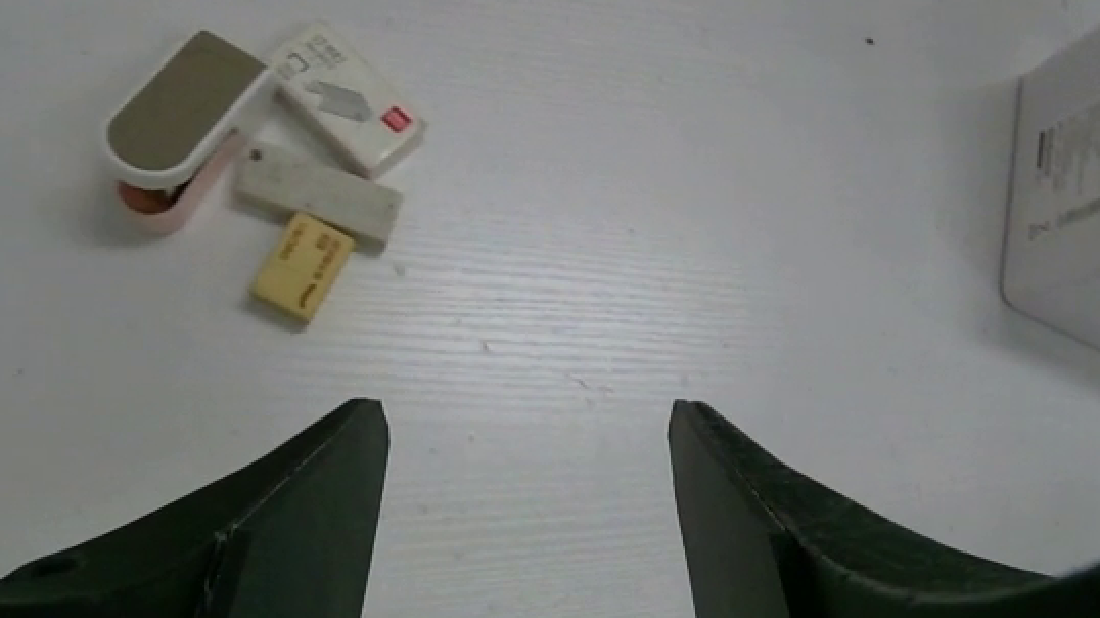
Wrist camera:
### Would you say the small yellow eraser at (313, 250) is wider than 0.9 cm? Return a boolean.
True

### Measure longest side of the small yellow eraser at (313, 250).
3.3 cm

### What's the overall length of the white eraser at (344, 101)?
5.6 cm

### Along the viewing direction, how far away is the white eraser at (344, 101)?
28.2 cm

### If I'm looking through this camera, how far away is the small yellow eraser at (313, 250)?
26.9 cm

